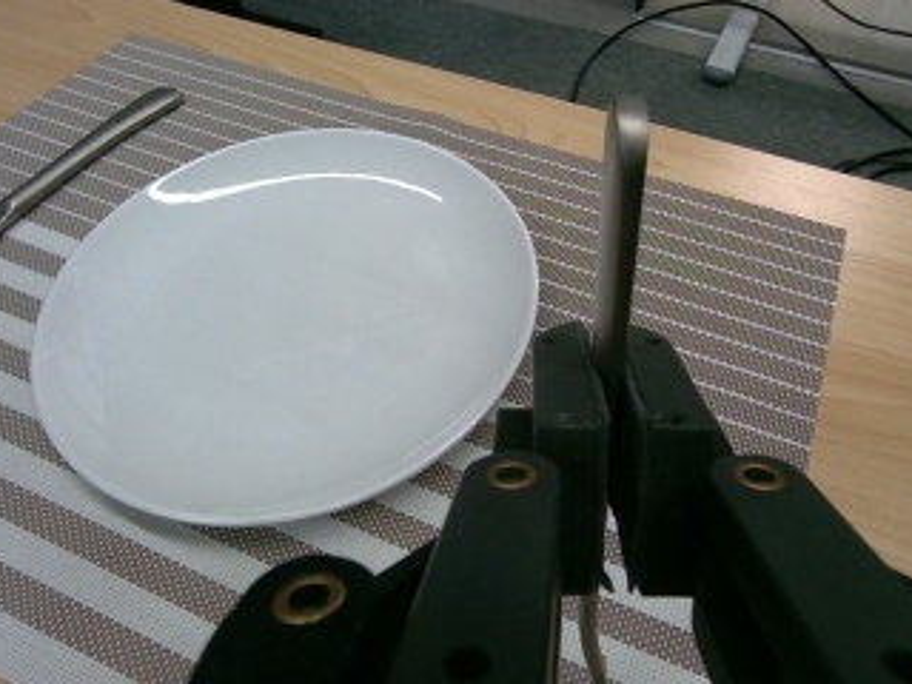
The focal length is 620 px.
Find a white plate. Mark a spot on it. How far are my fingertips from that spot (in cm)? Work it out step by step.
Where the fingertips would meet: pixel (592, 377), depth ≈ 11.2 cm
White plate: pixel (289, 306), depth ≈ 27.0 cm
Ahead = object depth - fingertip depth = 27.0 - 11.2 = 15.8 cm
Right of the fingertips ≈ -12.0 cm
Down from the fingertips ≈ -2.2 cm
Distance = √(ahead² + right² + down²) = √(15.8² + (-12.0)² + (-2.2)²) = 20.0 cm
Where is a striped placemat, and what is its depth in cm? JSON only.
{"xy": [89, 588], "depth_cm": 20.7}
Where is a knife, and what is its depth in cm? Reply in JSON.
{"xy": [161, 106], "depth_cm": 34.8}
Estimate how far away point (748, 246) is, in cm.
29.8
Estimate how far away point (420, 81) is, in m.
0.371
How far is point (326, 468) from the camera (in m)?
0.224
